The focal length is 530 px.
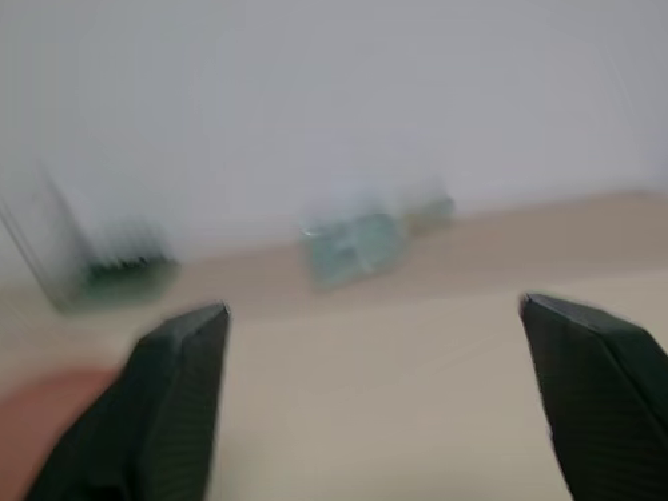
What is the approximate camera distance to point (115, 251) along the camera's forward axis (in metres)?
0.794

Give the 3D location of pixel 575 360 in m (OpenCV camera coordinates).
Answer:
(0.036, 0.016, 0.078)

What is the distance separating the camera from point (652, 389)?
6.4 centimetres

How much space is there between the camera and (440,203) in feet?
2.237

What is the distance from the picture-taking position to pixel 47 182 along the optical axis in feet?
2.526

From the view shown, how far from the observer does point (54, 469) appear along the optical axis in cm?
5.7

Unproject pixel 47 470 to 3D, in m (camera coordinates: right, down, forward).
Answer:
(-0.032, 0.025, 0.057)

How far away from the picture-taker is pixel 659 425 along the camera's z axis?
60 mm

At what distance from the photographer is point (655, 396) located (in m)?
0.063

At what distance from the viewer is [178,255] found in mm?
786

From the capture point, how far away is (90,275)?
79.0 centimetres
